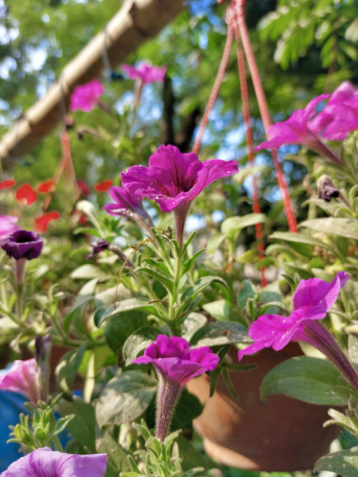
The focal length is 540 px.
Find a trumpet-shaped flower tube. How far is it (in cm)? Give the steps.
Location: (175, 180)
Opposite edges: (125, 186), (237, 170)
Size in the image = √((237 − 125)² + (186 − 170)²) = 113 px
Real size ≈ 7.1 cm
Distance from the camera = focal length × real size ÷ size in the image = 540 × 7.1 ÷ 113 = 33.9 cm
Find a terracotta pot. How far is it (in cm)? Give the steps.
Location: (260, 420)
Opposite edges: (188, 389), (328, 450)
Size in the image = √((328 − 188)² + (450 − 389)²) = 153 px
Real size ≈ 12.6 cm
Distance from the camera = focal length × real size ÷ size in the image = 540 × 12.6 ÷ 153 = 44.5 cm
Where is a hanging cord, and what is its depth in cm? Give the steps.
Location: (248, 139)
Opposite edges: (231, 9), (264, 286)
Size in the image = √((264 − 231)² + (286 − 9)²) = 279 px
Real size ≈ 30.4 cm
Distance from the camera = focal length × real size ÷ size in the image = 540 × 30.4 ÷ 279 = 58.8 cm
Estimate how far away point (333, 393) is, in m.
0.354
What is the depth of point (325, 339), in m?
0.341
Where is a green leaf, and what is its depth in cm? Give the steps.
Location: (307, 381)
Opposite edges: (266, 376), (346, 390)
Size in the image = √((346 − 266)² + (390 − 376)²) = 81 px
Real size ≈ 5.5 cm
Distance from the camera = focal length × real size ÷ size in the image = 540 × 5.5 ÷ 81 = 36.7 cm
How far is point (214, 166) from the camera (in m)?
0.320
